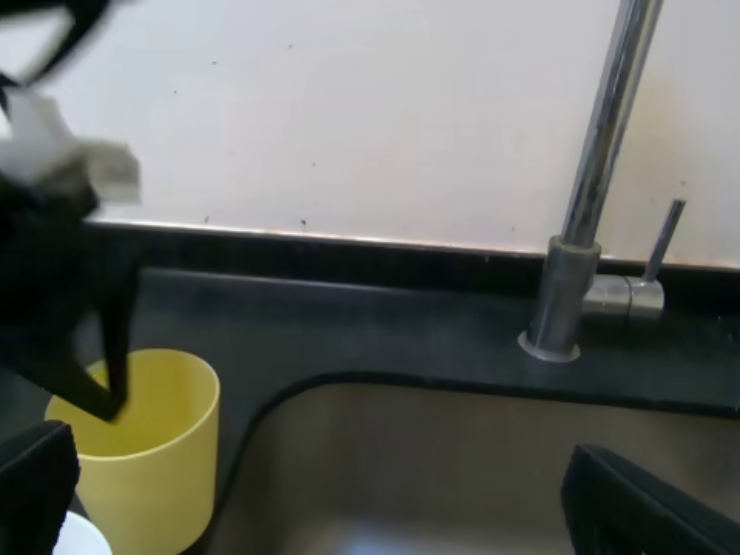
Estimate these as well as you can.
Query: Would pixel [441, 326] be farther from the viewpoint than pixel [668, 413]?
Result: yes
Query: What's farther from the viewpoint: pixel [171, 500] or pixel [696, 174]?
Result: pixel [696, 174]
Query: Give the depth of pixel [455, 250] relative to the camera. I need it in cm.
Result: 47.4
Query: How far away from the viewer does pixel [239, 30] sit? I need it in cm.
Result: 41.4
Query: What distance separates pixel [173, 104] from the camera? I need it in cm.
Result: 44.1
